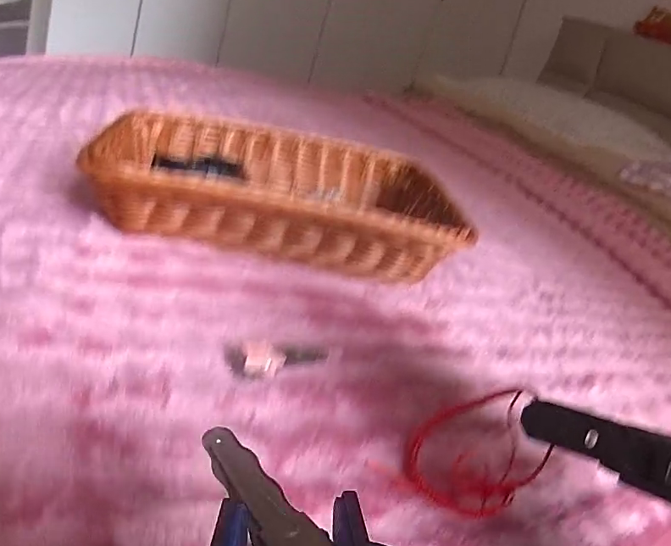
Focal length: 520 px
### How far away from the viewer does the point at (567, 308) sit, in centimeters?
Roughly 49 cm

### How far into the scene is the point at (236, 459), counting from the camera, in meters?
Roughly 0.14 m

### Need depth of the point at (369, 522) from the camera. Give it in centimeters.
Roughly 19 cm

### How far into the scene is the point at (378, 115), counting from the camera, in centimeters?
Roughly 125 cm

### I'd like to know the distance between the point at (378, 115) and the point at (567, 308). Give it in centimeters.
Roughly 88 cm

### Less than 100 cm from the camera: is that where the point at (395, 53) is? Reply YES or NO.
NO

